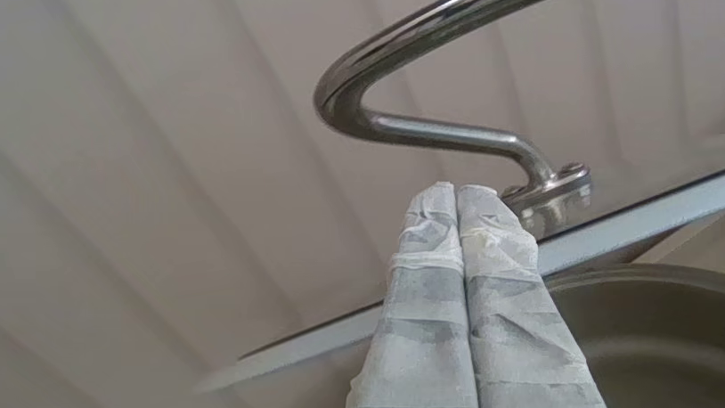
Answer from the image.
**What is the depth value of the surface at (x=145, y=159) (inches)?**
approx. 14.2 in

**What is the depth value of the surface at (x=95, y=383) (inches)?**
approx. 16.3 in

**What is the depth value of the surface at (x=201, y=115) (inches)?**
approx. 14.2 in

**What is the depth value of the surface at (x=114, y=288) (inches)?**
approx. 15.4 in

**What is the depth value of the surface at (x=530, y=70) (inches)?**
approx. 16.3 in

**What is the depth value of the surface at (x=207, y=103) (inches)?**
approx. 14.1 in

